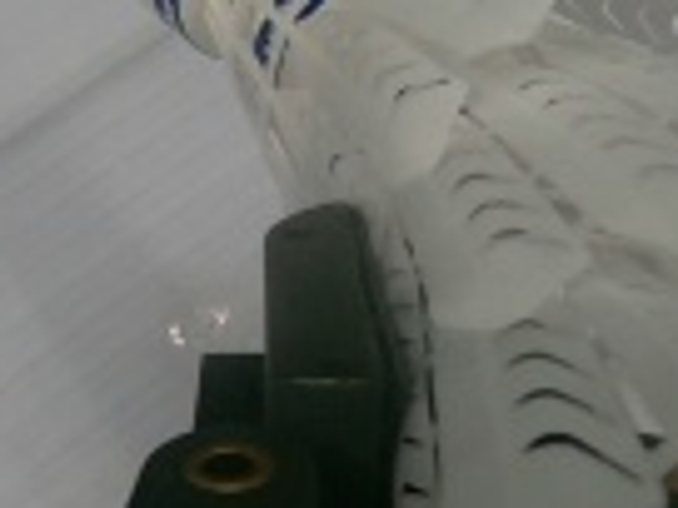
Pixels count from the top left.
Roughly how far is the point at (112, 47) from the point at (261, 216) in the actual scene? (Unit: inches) Looks like 2.5 in.
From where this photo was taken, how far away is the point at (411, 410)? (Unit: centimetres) It's roughly 8.5 cm from the lens.
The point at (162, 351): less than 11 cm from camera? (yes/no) No.
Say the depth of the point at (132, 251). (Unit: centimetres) 23.7 cm or so.
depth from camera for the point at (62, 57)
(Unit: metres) Looks like 0.267 m.
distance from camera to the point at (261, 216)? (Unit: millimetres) I'd say 238 mm.
